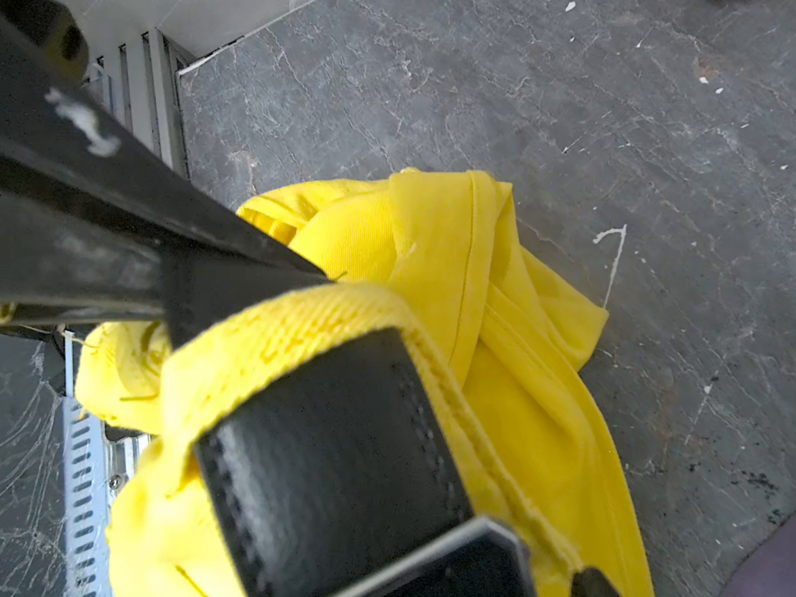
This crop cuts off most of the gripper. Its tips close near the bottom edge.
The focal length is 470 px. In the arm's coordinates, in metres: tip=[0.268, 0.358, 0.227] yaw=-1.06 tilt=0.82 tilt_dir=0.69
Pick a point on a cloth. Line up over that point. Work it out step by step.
Cloth: pixel (416, 242)
Going straight down, the gripper lands at: (457, 587)
Offset right in the image ≈ -0.050 m
Offset up in the image ≈ 0.147 m
Image right, in the arm's axes = (cos(yaw), sin(yaw)) = (cos(-1.06), sin(-1.06)) = (0.489, -0.872)
Image up, in the arm's axes = (-sin(yaw), cos(yaw)) = (0.872, 0.489)
Move = offset right × image right + offset up × image up = -0.050 × (0.489, -0.872) + 0.147 × (0.872, 0.489) = (0.104, 0.115) m
Goal = tip + move = (0.268, 0.358) + (0.104, 0.115) = (0.372, 0.473) m
Distance to move = √(0.104² + 0.115²) = 0.155 m
Lined up before the move (within 0.02 m)? 0.155 ≥ 0.02, so no
